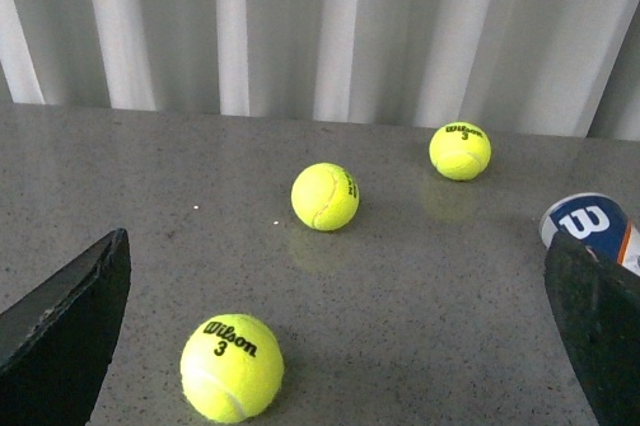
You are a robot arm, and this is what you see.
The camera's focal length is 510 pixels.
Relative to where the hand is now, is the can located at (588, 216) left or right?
Right, judging by the image.
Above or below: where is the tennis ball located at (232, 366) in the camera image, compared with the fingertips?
The tennis ball located at (232, 366) appears below the fingertips in the camera image.
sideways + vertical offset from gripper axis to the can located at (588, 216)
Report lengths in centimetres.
Go 21.7 centimetres to the right and 16.6 centimetres down.
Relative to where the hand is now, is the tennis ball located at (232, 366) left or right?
Left, judging by the image.
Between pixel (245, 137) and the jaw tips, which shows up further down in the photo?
The jaw tips are further down in the photo.
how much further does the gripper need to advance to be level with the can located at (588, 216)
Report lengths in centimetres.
Something like 22.2 centimetres.
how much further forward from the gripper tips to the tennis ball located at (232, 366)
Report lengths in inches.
4.9 inches more.
